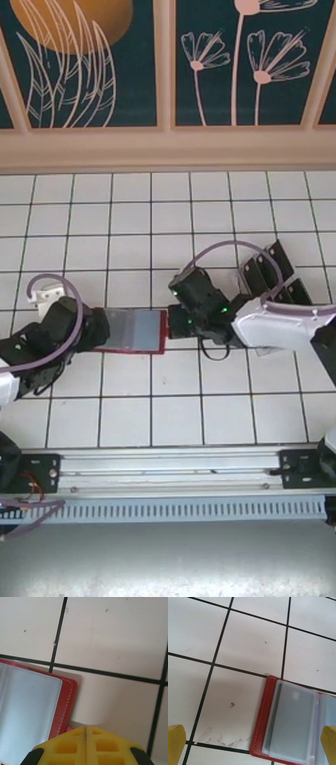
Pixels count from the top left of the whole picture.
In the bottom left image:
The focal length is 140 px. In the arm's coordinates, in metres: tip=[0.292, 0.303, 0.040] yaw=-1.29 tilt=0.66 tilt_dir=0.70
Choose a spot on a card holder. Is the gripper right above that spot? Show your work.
Card holder: at (23, 709)
Going straight down, the gripper lands at: (95, 725)
Offset right in the picture ≈ -0.070 m
Offset up in the picture ≈ 0.014 m
Picture right, in the arm's axes = (cos(yaw), sin(yaw)) = (cos(-1.29), sin(-1.29)) = (0.277, -0.961)
Picture up, in the arm's axes = (-sin(yaw), cos(yaw)) = (0.961, 0.277)
Move = offset right × picture right + offset up × picture up = -0.070 × (0.277, -0.961) + 0.014 × (0.961, 0.277) = (-0.006, 0.071) m
Goal = tip + move = (0.292, 0.303) + (-0.006, 0.071) = (0.286, 0.374) m
Length of the move = √((-0.006)² + 0.071²) = 0.071 m
Lined up (within 0.02 m)? 0.071 ≥ 0.02, so no
